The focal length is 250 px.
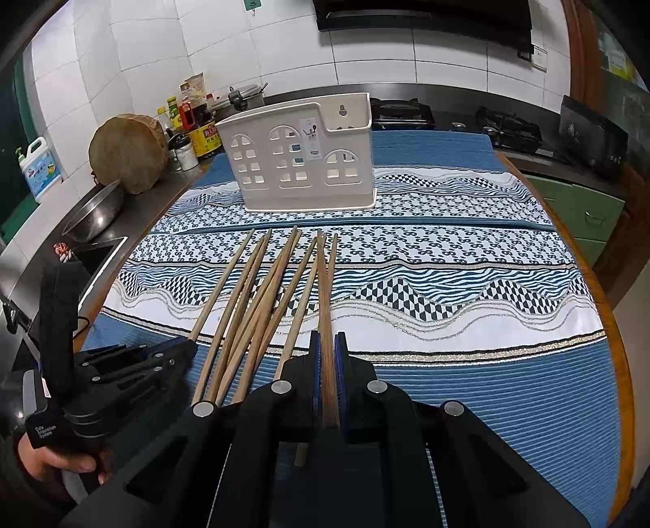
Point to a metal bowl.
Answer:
(96,213)

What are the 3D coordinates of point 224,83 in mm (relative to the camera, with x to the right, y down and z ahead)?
(-455, -886, 826)

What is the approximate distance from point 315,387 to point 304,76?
113.6 centimetres

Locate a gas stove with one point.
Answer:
[453,120]

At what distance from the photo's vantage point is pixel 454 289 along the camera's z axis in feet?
0.699

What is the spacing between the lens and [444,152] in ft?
1.326

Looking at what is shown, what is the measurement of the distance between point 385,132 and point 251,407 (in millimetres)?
561

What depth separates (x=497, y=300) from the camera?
194mm

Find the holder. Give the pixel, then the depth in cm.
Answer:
(305, 159), 27.3 cm

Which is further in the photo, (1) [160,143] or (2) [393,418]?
(1) [160,143]

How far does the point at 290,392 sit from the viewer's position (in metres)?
0.079

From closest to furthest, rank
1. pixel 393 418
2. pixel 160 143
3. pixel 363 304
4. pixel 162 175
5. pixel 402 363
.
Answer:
pixel 393 418 < pixel 402 363 < pixel 363 304 < pixel 160 143 < pixel 162 175

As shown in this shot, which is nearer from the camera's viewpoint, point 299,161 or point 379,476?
point 379,476

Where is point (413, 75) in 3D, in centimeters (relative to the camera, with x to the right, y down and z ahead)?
(36.6, -82.1, 72.6)

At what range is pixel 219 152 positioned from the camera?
0.735 m

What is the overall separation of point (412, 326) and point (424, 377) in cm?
4.6

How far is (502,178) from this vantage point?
0.326 metres

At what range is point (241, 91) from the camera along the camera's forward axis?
697 mm

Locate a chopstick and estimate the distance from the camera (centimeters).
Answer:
(325, 293), 23.4 centimeters

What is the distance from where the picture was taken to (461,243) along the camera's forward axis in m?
0.250

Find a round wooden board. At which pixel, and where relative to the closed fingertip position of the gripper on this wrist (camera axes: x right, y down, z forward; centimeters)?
(128, 152), offset (-62.3, -43.0, 41.0)

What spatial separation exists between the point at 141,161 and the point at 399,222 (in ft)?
2.567
